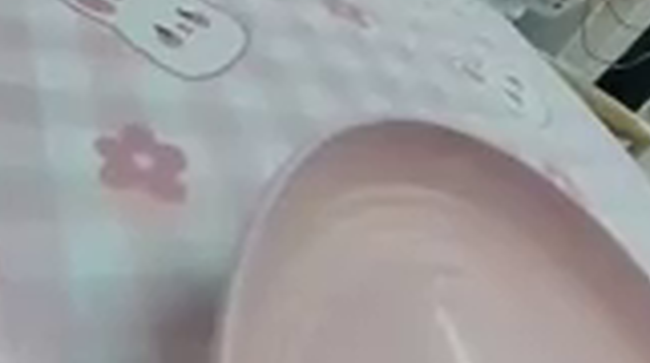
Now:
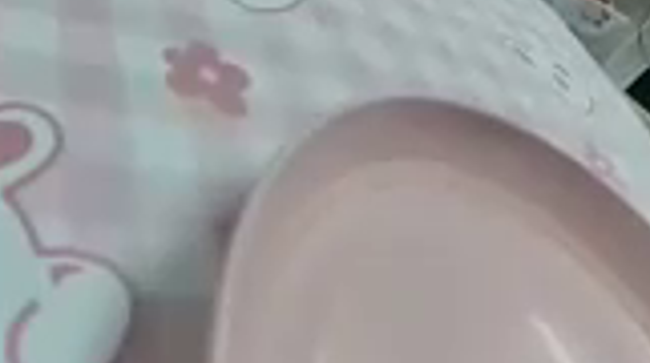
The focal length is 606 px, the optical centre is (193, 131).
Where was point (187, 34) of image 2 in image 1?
[121, 118]
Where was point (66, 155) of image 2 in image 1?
[0, 276]
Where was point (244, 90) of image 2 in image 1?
[181, 172]
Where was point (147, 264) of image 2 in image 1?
out of view
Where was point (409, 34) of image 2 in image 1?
[355, 74]
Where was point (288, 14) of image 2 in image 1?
[226, 75]
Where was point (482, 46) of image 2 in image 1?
[432, 72]
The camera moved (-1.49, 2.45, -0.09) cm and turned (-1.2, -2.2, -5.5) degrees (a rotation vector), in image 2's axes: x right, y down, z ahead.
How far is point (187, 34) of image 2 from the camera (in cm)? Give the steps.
Same point in image 1: (121, 118)
Lens distortion: small
Corrected for the turn = (121, 118) rotated by (1.2, 2.2, 5.5) degrees = (147, 100)
Parallax in y = 100 - 34 = 66 px
Pixels from centre = 100 - 131 = -31 px
Depth = (focal length * move down - pixels from centre * move ahead) / parallax = (606 * 2.45 - (-31) * (-0.09)) / 66 = (1484.7 - 2.79) / 66 = 1481.91 / 66 = 22.5 cm
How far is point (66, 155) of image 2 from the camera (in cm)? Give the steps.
Same point in image 1: (0, 276)
Lens distortion: too large to triangulate
Depth by eye ~ 15.9 cm
